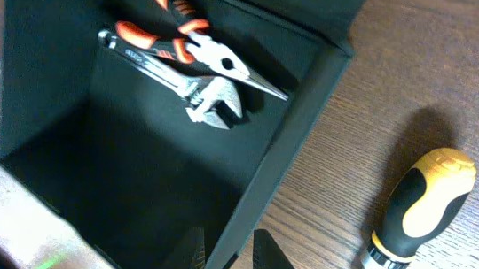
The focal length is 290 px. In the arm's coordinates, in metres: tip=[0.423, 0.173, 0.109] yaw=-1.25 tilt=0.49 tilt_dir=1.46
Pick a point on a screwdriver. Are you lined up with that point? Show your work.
Screwdriver: pixel (435, 187)
Spot straight below the gripper: (302, 154)
Offset right in the picture ≈ 0.071 m
Offset up in the picture ≈ 0.000 m
Picture right, in the arm's axes = (cos(yaw), sin(yaw)) = (cos(-1.25), sin(-1.25)) = (0.315, -0.949)
Picture up, in the arm's axes = (-sin(yaw), cos(yaw)) = (0.949, 0.315)
Move = offset right × picture right + offset up × picture up = 0.071 × (0.315, -0.949) + 0.000 × (0.949, 0.315) = (0.022, -0.067) m
New position = tip + move = (0.423, 0.173) + (0.022, -0.067) = (0.445, 0.106) m
Length of the move = √(0.022² + (-0.067)²) = 0.071 m
Lined up (within 0.02 m)? 0.071 ≥ 0.02, so no
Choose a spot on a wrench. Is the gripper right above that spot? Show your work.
Wrench: pixel (204, 90)
Spot straight below the gripper: (302, 154)
Offset right in the picture ≈ -0.069 m
Offset up in the picture ≈ 0.042 m
Picture right, in the arm's axes = (cos(yaw), sin(yaw)) = (cos(-1.25), sin(-1.25)) = (0.315, -0.949)
Picture up, in the arm's axes = (-sin(yaw), cos(yaw)) = (0.949, 0.315)
Move = offset right × picture right + offset up × picture up = -0.069 × (0.315, -0.949) + 0.042 × (0.949, 0.315) = (0.018, 0.079) m
New position = tip + move = (0.423, 0.173) + (0.018, 0.079) = (0.441, 0.252) m
Length of the move = √(0.018² + 0.079²) = 0.081 m
Lined up (within 0.02 m)? 0.081 ≥ 0.02, so no
